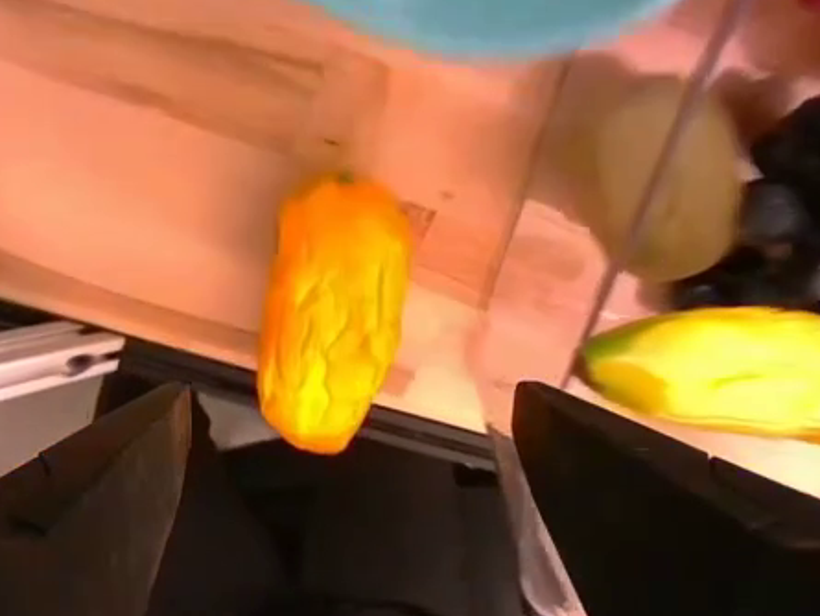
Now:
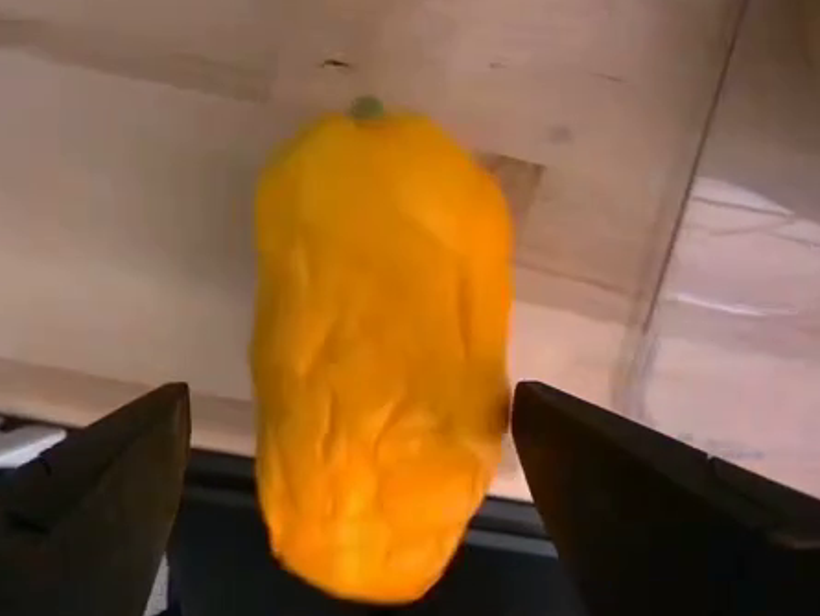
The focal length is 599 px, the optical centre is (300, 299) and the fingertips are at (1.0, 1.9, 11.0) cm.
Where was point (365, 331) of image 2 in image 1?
[331, 287]
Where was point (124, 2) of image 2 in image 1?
[219, 93]
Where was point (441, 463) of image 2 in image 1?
[360, 363]
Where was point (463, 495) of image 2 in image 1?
[369, 382]
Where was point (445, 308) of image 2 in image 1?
[371, 279]
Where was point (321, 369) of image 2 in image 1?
[309, 304]
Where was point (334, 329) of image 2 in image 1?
[316, 284]
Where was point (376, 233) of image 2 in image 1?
[344, 241]
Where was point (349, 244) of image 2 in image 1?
[328, 244]
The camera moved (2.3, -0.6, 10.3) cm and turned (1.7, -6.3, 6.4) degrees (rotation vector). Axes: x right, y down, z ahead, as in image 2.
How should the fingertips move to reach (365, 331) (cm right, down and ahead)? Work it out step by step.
Same point in image 1: (331, 287)
Lens distortion: small
Without the rotation = (331, 287) rotated by (-1.7, 6.3, -6.4) degrees = (397, 298)
Disparity in y = 298 - 331 = -33 px
Pixels from centre = 298 - 299 = -1 px
Depth = (focal length · move down - pixels from centre · move ahead) / disparity = (599 · (-0.6) - (-1) · 10.3) / (-33) = (-359.4 - (-10.3)) / (-33) = -349.1 / (-33) = 10.6 cm
Right of the camera = (x - centre x) · depth / focal length = (365 - 300) · 10.6 / 599 = 1.2 cm
Down from the camera = (y - centre y) · depth / focal length = (331 - 299) · 10.6 / 599 = 0.6 cm
From the fingertips = (right, down, depth) - fingertips = (1.2, 0.6, 10.6) - (1.0, 1.9, 11.0) = (0.2, -1.3, -0.4) cm
Is that point where the fingertips would close? maybe
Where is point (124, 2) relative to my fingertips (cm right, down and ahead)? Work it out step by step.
Same point in image 1: (219, 93)
Lens distortion: small
Without the rotation = (219, 93) rotated by (-1.7, 6.3, -6.4) degrees = (265, 121)
Disparity in x = 265 - 124 = 141 px
Pixels from centre = 265 - 300 = -35 px
Depth = (focal length · move right - pixels from centre · move ahead) / disparity = (599 · 2.3 - (-35) · 10.3) / 141 = (1377.7 - (-360.5)) / 141 = 1738.2 / 141 = 12.3 cm
Right of the camera = (x - centre x) · depth / focal length = (124 - 300) · 12.3 / 599 = -3.6 cm
Down from the camera = (y - centre y) · depth / focal length = (2 - 299) · 12.3 / 599 = -6.1 cm
From the fingertips = (right, down, depth) - fingertips = (-3.6, -6.1, 12.3) - (1.0, 1.9, 11.0) = (-4.6, -8.0, 1.3) cm
Is that point where the fingertips would close? no
